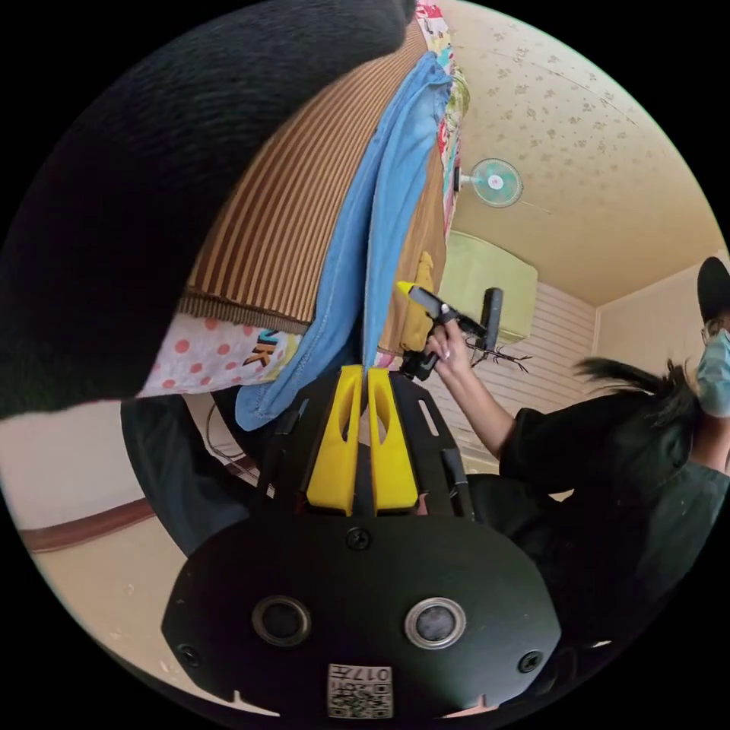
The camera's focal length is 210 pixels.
1. Is point <196, 334> nearer to the point the photo was taken from than point <493, 276>?
yes
2. Need depth of point <474, 240> from the camera. Reply in plain English.
That's 217 centimetres.
3. Distance of point <522, 315> from the lens? Reply in plain English.
Roughly 228 centimetres from the viewpoint.
4. Find which of point <557, 344> and point <248, 296> lies farther from the camera. Reply in plain English.
Probably point <557, 344>.
